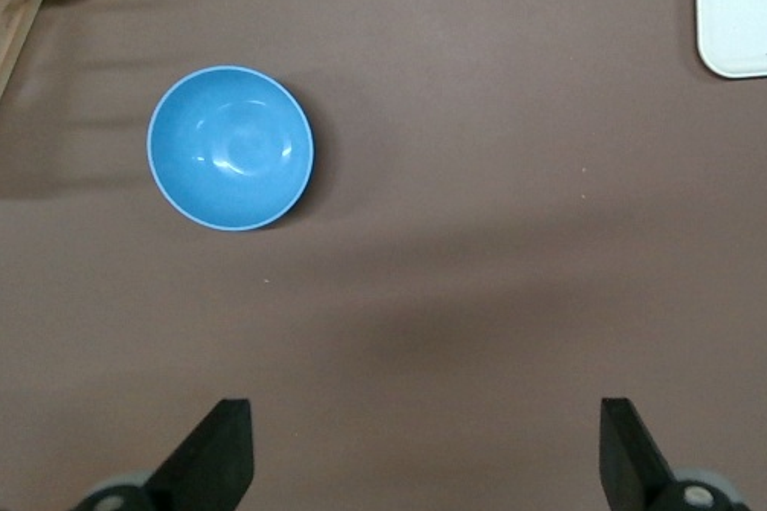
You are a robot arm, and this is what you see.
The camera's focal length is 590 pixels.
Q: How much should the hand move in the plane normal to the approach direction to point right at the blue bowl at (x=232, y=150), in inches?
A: 7.7 in to the left; 2.5 in up.
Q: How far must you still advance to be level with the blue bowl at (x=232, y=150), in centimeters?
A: 36.1 cm.
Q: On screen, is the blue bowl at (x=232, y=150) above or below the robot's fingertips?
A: Above.
